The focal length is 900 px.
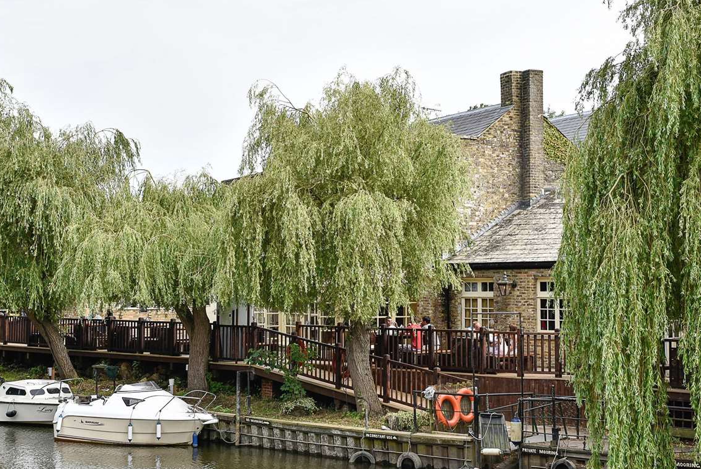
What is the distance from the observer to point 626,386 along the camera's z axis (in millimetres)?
11460

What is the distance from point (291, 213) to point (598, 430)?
810 cm

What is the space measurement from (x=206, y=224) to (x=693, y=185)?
13285 mm

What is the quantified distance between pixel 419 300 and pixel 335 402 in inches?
128

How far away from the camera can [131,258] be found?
21.3 m

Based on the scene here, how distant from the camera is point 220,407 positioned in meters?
22.5

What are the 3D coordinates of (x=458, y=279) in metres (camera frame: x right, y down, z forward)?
(2.55, 1.07, 21.50)

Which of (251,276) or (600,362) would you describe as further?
(251,276)

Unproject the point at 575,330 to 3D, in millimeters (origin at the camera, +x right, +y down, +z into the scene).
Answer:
(3027, 1297, 12241)

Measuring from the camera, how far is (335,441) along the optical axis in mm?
18924

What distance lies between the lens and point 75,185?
24682 millimetres

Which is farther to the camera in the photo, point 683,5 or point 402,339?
point 402,339

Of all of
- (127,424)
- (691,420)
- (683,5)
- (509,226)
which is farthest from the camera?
(509,226)

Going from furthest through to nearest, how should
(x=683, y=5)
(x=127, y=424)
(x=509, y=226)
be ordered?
(x=509, y=226) > (x=127, y=424) > (x=683, y=5)

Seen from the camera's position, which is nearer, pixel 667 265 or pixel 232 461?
pixel 667 265

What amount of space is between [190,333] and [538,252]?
9255 millimetres

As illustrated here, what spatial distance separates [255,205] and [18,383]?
10577 mm

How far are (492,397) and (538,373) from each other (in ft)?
3.70

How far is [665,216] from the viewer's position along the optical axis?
11471mm

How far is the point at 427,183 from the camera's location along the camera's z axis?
62.8ft

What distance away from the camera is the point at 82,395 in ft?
80.6

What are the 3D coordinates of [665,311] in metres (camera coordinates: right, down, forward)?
(4.01, 0.98, 11.62)

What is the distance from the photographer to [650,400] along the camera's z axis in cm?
1150
